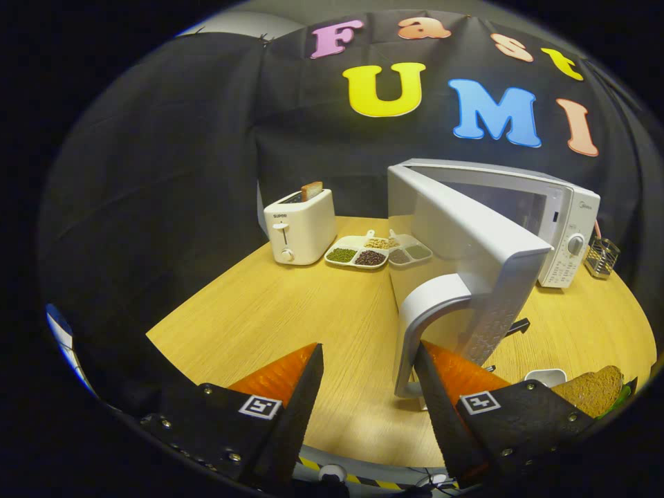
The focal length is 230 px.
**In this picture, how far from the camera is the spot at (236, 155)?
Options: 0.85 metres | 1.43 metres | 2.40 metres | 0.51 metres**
0.85 metres

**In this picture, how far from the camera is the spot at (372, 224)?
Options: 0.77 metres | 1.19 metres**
0.77 metres

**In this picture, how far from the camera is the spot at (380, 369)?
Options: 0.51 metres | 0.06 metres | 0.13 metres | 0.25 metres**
0.25 metres

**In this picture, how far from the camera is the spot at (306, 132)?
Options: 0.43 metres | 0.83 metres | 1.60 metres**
0.83 metres

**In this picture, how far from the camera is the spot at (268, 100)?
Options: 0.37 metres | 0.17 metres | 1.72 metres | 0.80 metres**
0.80 metres

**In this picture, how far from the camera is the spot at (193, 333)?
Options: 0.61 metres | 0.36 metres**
0.36 metres

